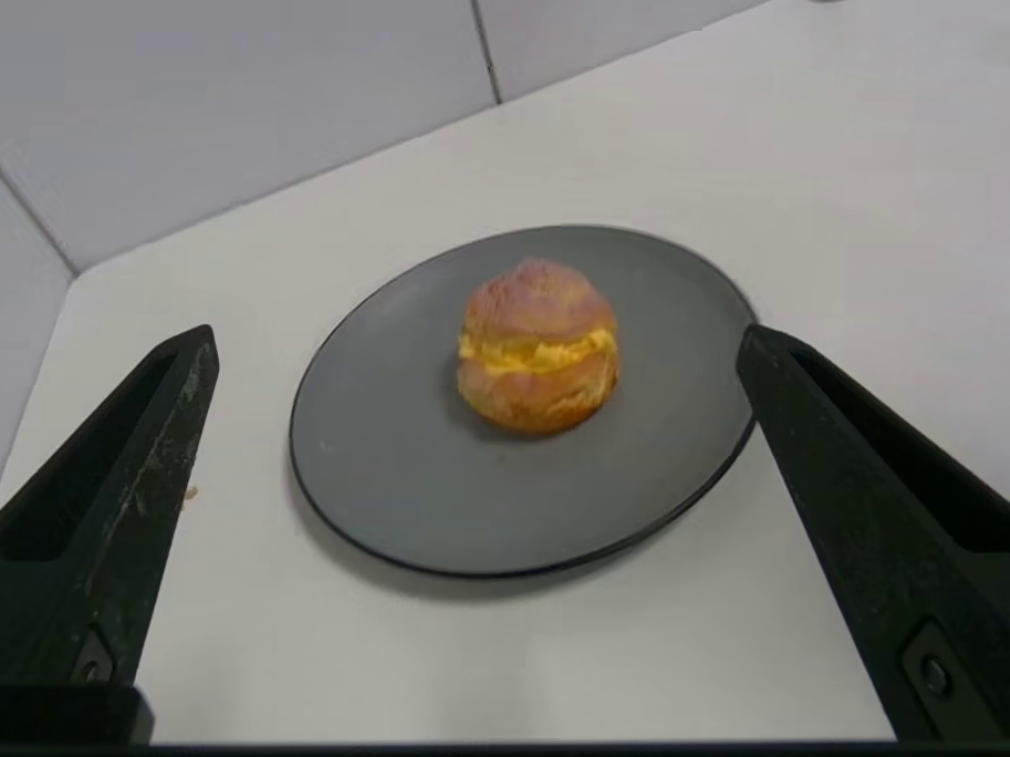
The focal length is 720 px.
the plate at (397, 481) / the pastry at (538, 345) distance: 0.091 meters
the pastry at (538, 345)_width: 0.069 meters
